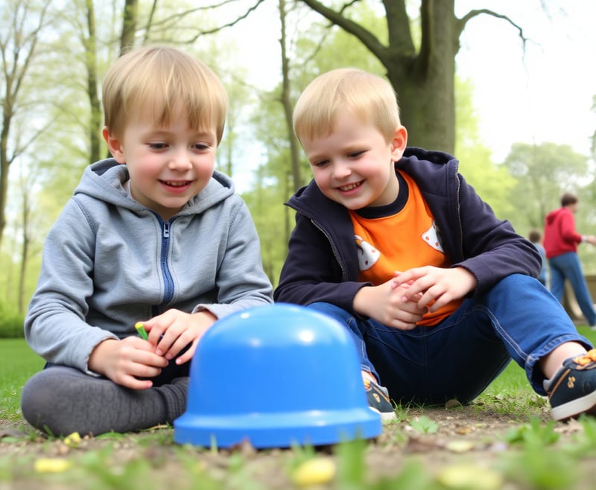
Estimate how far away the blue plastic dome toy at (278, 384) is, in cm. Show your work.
Endpoints: (174, 421), (381, 421)
Physical size ≈ 17.1 cm
Size in pixels = 381 − 174 = 207 px
Focal length ≈ 740 px
Depth = focal length × physical size ÷ size in pixels = 740 × 17.1 ÷ 207 = 61.1 cm
